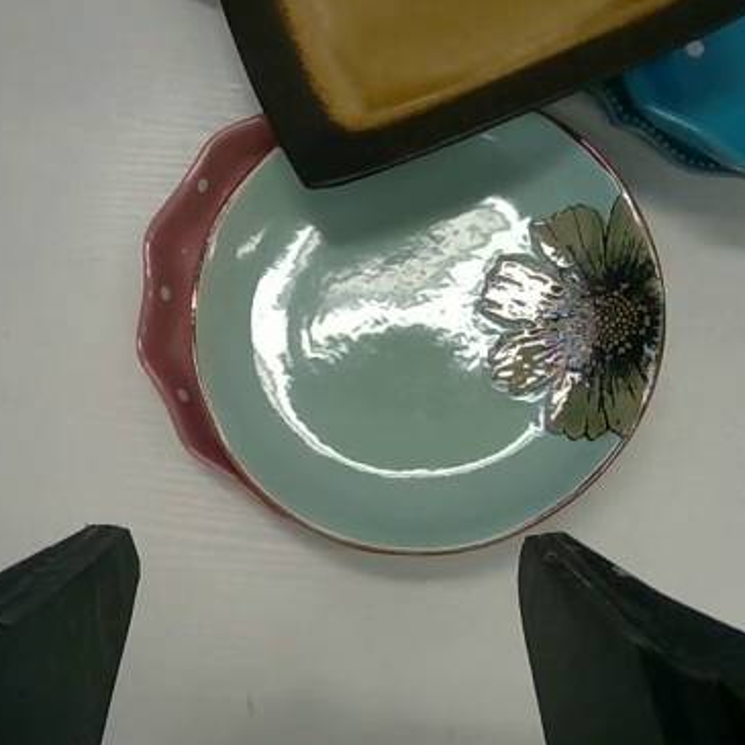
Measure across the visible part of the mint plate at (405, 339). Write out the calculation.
True size ≈ 19.2 cm
Opposite edges: (199, 374), (664, 307)
Apparent size = √((664 − 199)² + (374 − 307)²) = 470 px
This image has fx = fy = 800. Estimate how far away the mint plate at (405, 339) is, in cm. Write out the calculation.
Depth = focal length × true size / apparent size = 800 × 19.2 / 470 = 32.7 cm
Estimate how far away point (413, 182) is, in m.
0.344
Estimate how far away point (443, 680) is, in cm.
37.0
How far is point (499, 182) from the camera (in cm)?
33.8
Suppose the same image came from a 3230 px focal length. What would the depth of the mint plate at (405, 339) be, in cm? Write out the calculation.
Depth = focal length × true size / apparent size = 3230 × 19.2 / 470 = 131.9 cm
